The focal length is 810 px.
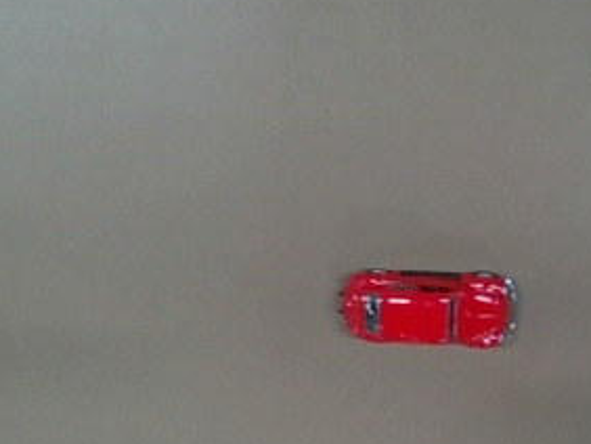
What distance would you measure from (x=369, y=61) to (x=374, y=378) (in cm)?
20.6

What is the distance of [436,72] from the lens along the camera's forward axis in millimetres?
502

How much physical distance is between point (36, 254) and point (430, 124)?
0.884ft

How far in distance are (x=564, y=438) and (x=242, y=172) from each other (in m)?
0.278

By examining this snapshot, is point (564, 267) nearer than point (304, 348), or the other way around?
point (564, 267)

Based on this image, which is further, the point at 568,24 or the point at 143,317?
the point at 143,317

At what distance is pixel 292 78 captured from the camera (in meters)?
0.516

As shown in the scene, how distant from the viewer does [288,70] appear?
0.516 metres

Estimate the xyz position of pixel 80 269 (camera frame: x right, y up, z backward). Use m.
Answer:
(-0.138, -0.032, -0.555)

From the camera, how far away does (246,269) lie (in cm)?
53.9

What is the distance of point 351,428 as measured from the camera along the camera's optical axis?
545 millimetres

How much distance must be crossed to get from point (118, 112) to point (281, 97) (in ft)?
0.339

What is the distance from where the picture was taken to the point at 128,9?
20.68 inches

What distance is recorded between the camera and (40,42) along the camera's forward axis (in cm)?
53.7

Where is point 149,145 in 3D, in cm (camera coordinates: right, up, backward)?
(-9.0, 4.8, -53.6)

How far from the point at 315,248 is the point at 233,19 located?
0.491ft

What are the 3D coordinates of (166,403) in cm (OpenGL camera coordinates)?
(-8.6, -12.3, -56.1)

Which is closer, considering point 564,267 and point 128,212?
point 564,267

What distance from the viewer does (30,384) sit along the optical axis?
0.573 m

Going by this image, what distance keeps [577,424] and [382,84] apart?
0.260 meters

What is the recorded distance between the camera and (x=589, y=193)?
0.498 m
